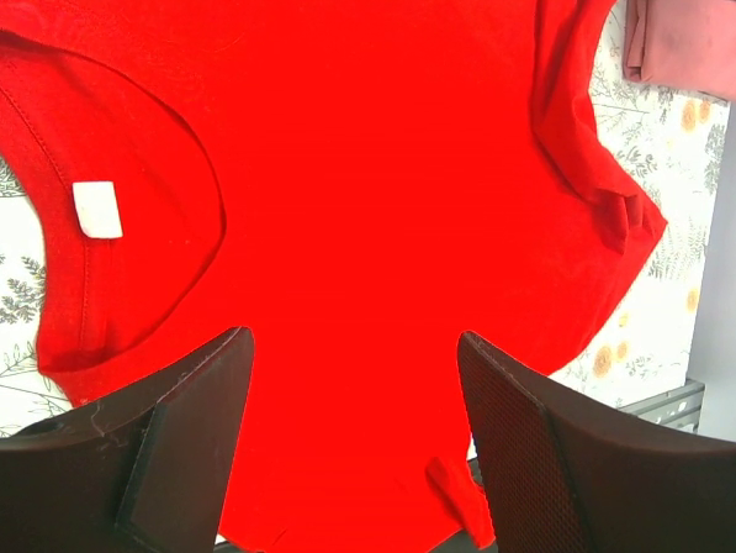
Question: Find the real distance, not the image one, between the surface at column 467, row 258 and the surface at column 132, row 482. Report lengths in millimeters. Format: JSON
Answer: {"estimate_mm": 335}

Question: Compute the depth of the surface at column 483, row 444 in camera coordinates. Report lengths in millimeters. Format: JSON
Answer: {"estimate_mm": 118}

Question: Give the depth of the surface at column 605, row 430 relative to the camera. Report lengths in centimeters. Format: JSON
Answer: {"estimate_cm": 7.5}

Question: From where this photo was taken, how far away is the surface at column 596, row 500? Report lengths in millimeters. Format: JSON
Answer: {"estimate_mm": 63}

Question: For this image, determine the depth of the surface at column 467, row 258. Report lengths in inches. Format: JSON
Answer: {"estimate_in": 15.1}

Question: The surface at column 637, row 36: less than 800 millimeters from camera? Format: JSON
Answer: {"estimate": true}

